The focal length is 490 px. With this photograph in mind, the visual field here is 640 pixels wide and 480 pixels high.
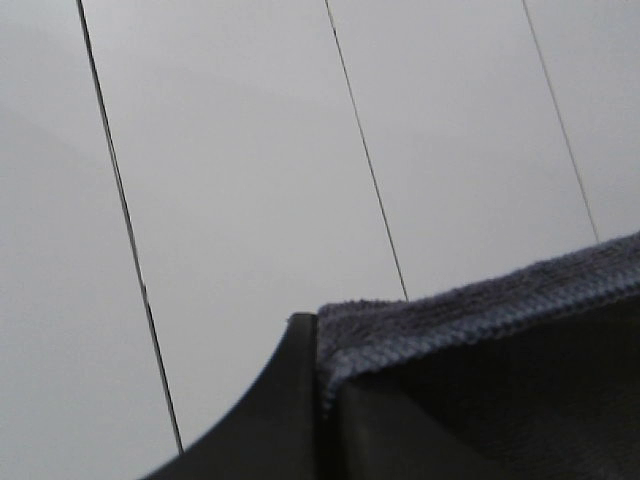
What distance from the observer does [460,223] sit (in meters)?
0.90

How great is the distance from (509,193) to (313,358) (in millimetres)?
910

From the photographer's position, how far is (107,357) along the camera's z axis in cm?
71.9

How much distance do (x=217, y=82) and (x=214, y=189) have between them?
173 millimetres

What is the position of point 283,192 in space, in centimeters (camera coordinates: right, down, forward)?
(-5.7, -4.2, 81.2)

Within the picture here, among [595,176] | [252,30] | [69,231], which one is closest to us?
[69,231]

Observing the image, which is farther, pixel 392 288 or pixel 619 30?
pixel 619 30

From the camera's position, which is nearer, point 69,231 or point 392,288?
point 69,231

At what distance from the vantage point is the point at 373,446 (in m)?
0.07

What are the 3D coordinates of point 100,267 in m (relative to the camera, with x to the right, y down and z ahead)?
(-0.317, 0.072, 0.723)

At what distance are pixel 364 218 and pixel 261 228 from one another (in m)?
0.18

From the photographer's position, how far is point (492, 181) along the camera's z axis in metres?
0.92

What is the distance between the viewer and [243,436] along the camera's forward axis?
0.07m

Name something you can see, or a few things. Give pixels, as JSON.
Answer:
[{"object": "towel", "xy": [480, 310]}]

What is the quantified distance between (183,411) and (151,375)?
7.3cm

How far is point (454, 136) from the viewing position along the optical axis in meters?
0.91

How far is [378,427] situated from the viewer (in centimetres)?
7.1

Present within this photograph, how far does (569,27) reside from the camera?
995 millimetres
